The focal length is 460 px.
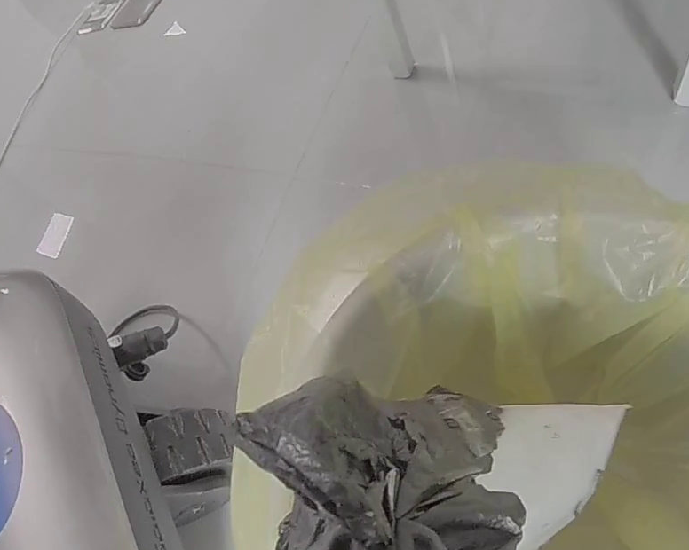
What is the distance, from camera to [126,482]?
0.805 feet

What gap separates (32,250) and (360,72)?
0.597m

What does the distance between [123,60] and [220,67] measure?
28.2 cm

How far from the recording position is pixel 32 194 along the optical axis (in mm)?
753

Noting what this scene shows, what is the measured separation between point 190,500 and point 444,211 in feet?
1.019

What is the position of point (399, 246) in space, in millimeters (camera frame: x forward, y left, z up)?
(191, -23, 12)

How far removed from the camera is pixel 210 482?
0.354 m

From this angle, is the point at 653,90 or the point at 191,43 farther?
the point at 191,43

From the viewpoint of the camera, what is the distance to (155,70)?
2.453 feet

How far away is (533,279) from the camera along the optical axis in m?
0.196

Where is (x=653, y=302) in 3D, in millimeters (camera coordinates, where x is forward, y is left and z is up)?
(171, -131, -11)

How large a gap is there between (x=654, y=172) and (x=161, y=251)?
580mm

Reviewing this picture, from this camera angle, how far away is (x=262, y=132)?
1.942 ft

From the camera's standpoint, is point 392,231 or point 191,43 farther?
point 191,43

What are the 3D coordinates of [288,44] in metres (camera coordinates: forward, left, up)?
(0.646, 0.087, 0.343)

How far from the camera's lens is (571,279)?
0.188m

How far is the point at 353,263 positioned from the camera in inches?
7.70

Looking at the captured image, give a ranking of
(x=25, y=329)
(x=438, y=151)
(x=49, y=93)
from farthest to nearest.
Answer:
1. (x=49, y=93)
2. (x=438, y=151)
3. (x=25, y=329)

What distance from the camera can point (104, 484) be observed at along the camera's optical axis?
0.232 metres

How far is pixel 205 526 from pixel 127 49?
855 millimetres

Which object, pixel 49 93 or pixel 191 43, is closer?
pixel 191 43

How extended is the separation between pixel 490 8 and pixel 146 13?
2.322ft

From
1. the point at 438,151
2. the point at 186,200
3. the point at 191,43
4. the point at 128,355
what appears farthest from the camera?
the point at 191,43
